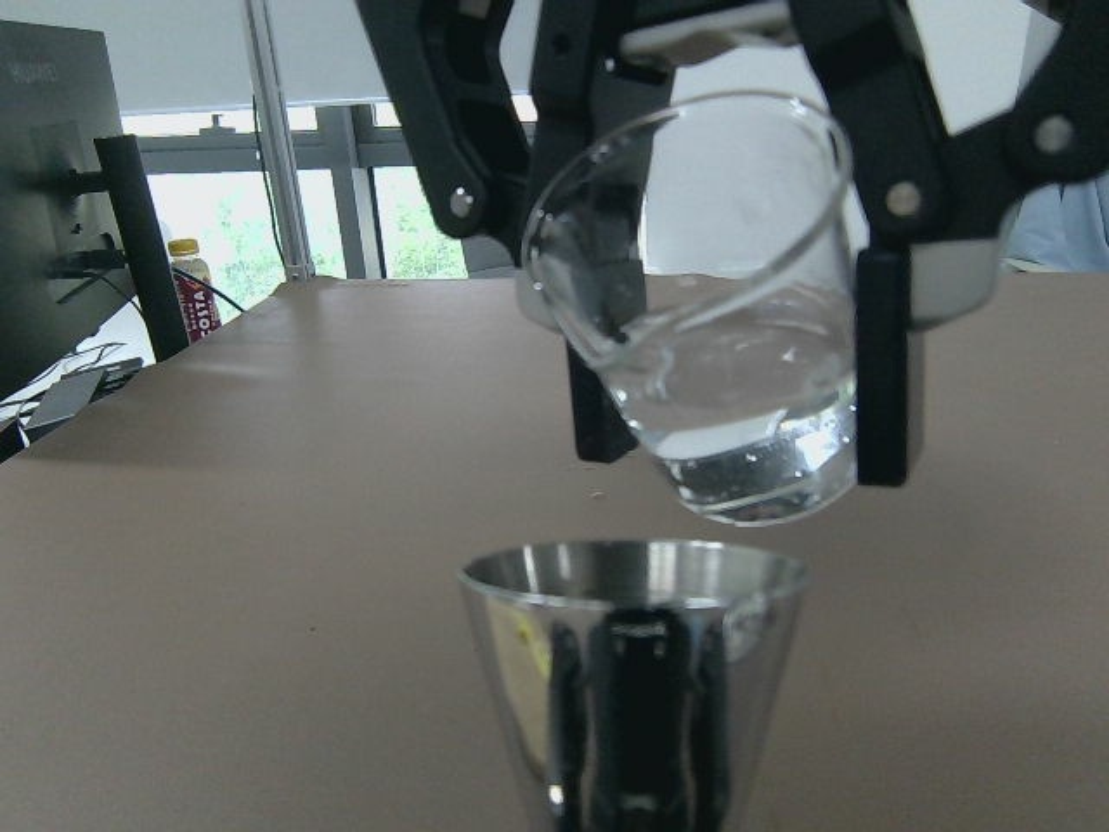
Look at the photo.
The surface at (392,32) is 11.3 inches above the tabletop.
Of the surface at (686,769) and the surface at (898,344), the surface at (686,769) is lower.
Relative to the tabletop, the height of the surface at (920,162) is 10.5 inches.
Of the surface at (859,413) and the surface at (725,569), the surface at (859,413) is higher.
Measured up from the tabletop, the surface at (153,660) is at 0.0 inches.
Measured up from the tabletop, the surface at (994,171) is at 10.5 inches.
